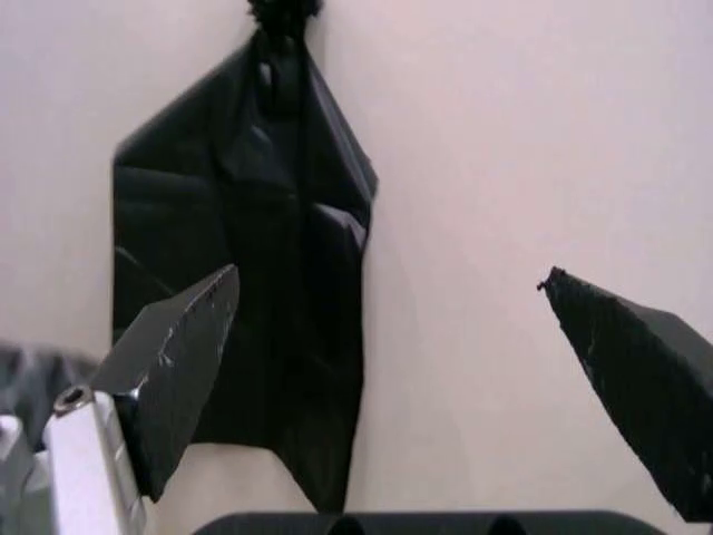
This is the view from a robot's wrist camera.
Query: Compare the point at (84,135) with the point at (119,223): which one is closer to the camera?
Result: The point at (119,223)
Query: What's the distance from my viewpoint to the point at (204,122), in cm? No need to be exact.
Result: 37cm
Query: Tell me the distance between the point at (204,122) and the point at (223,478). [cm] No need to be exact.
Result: 32cm
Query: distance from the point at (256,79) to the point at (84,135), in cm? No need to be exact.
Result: 22cm
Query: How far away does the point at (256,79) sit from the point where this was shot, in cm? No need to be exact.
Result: 38cm
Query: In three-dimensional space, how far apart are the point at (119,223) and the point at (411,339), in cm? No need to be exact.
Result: 31cm
